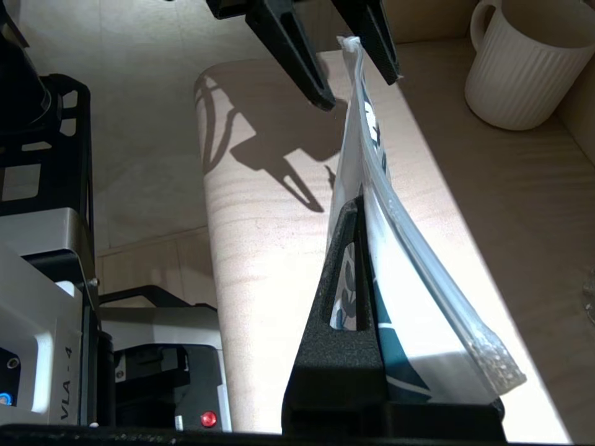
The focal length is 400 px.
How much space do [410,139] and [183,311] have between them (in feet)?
2.015

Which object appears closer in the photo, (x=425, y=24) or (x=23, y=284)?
(x=23, y=284)

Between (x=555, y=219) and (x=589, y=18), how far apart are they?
0.180 metres

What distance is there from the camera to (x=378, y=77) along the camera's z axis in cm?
42.5

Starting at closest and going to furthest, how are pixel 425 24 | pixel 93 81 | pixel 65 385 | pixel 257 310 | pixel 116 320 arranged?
pixel 257 310 → pixel 65 385 → pixel 425 24 → pixel 116 320 → pixel 93 81

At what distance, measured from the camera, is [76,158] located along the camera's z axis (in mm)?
491

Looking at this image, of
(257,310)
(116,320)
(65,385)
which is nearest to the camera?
(257,310)

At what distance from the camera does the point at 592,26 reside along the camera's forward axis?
0.320m

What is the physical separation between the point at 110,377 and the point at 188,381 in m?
0.344

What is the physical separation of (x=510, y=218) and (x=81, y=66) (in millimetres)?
1771

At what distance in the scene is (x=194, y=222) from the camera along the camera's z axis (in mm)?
1188

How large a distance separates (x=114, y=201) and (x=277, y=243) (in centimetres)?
107.8

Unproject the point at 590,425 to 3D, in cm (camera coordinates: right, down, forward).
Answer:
(18.4, 12.7, 23.0)

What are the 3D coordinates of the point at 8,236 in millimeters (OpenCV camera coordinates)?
(-285, 14, 428)

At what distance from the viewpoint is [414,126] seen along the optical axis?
38.7cm

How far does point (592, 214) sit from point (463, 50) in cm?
24.4

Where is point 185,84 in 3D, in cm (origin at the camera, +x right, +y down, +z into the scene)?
(-41.3, -51.8, 154.4)

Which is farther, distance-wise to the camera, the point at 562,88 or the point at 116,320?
the point at 116,320

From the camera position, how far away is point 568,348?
0.258m

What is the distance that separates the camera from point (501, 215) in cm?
32.5

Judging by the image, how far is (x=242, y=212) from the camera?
0.337 m

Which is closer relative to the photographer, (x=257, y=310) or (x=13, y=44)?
(x=257, y=310)

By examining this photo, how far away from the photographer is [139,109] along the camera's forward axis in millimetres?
1476
